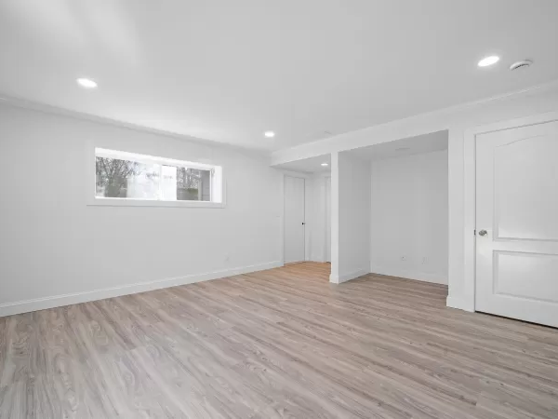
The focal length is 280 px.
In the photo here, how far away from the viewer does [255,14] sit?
1860mm

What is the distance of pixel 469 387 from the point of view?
5.95ft

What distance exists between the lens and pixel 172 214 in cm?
467

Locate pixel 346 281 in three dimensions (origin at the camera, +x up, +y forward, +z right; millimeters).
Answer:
(-1247, 4797, 1170)

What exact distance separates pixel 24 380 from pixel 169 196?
10.4 ft

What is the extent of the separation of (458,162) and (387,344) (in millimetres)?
2363

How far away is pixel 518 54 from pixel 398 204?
3161 millimetres

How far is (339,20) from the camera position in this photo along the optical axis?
74.6 inches

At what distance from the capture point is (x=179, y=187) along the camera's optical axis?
16.3ft

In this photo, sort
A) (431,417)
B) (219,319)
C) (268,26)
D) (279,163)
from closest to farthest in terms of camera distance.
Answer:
(431,417) → (268,26) → (219,319) → (279,163)

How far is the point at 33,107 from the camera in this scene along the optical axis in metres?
3.43

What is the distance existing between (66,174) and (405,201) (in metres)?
5.27

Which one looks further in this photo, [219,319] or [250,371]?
[219,319]

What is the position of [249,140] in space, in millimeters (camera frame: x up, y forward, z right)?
(1209, 4895, -506)

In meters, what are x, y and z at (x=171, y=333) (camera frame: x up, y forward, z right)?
(-1.21, 2.76, -1.05)

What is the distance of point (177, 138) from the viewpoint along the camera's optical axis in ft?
15.4

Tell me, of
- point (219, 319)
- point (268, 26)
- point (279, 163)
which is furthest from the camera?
point (279, 163)

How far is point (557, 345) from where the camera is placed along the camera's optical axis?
7.86ft

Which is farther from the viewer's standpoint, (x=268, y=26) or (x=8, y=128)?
(x=8, y=128)

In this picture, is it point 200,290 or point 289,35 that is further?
point 200,290

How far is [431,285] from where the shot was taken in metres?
4.50

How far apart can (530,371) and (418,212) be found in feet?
10.5

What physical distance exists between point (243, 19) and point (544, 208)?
3.38m
